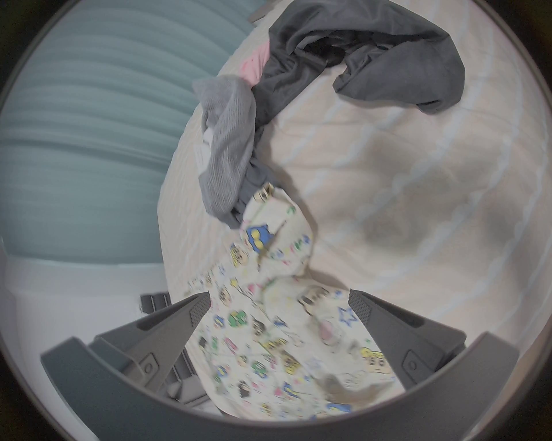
**Question:** Quick one: depth of the spot at pixel (334, 92) in cm? Number only.
**Answer:** 18.2

**Question:** depth from camera for the spot at pixel (296, 92)
I need it in cm. Number only.
**Answer:** 22.5

**Question:** what is distance of the spot at pixel (223, 141) to the camera
I need it in cm. Number only.
**Answer:** 18.6

